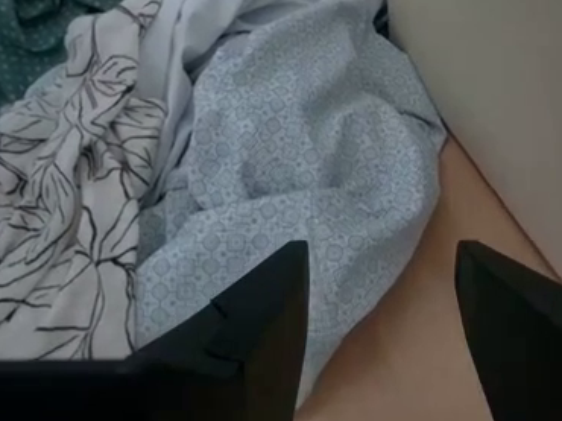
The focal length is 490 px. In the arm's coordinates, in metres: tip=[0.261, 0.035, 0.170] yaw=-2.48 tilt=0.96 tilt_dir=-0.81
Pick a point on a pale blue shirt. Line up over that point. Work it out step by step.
Pale blue shirt: at (286, 160)
Spot straight below the gripper: (403, 402)
Error right in the image ~ -0.047 m
Error up in the image ~ 0.094 m
Image right, in the arm's axes = (cos(yaw), sin(yaw)) = (cos(-2.48), sin(-2.48)) = (-0.789, -0.614)
Image up, in the arm's axes = (-sin(yaw), cos(yaw)) = (0.614, -0.789)
Move = error right * image right + error up * image up = -0.047 * (-0.789, -0.614) + 0.094 * (0.614, -0.789) = (0.095, -0.045) m
New position = tip + move = (0.261, 0.035) + (0.095, -0.045) = (0.356, -0.010) m
Distance to move = sqrt(0.095**2 + (-0.045)**2) = 0.105 m
Lined up to begin with (within 0.02 m)? 0.105 >= 0.02, so no
